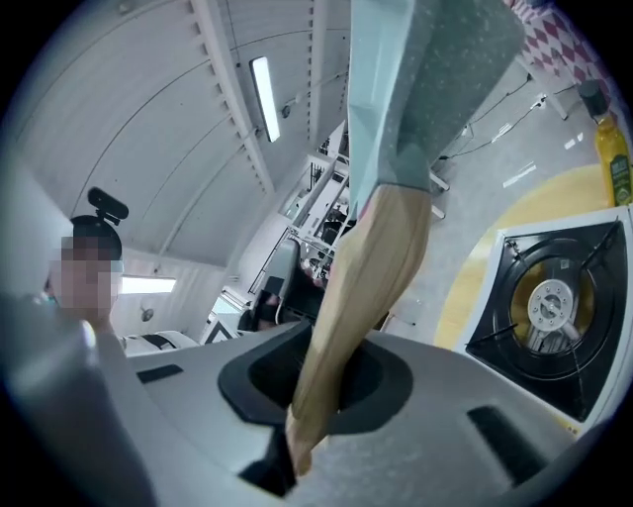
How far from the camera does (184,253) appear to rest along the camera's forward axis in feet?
6.170

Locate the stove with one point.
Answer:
[554, 303]

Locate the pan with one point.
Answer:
(435, 70)

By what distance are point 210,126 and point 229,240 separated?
224.9cm

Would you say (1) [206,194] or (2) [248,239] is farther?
(2) [248,239]

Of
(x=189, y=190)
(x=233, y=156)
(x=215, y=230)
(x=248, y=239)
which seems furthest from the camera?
(x=248, y=239)

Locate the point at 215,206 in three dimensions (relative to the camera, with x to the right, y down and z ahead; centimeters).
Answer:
(-166.1, -68.8, 208.2)

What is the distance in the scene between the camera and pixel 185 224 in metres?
1.679

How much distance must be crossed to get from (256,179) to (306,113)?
203.0 cm

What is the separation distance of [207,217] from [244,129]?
143.1 centimetres

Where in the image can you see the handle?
[365, 277]

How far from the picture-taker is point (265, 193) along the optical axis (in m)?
3.366

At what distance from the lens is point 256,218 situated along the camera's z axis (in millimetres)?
3456

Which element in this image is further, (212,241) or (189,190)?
(212,241)

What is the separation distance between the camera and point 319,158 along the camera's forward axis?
11.372ft

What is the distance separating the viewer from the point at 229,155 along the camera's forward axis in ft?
5.878

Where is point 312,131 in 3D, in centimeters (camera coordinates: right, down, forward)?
(-16.2, -321.2, 344.4)

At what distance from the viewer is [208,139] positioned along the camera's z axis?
1.311m

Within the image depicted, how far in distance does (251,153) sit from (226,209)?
3.464 feet

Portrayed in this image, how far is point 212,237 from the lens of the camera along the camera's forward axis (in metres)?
2.375
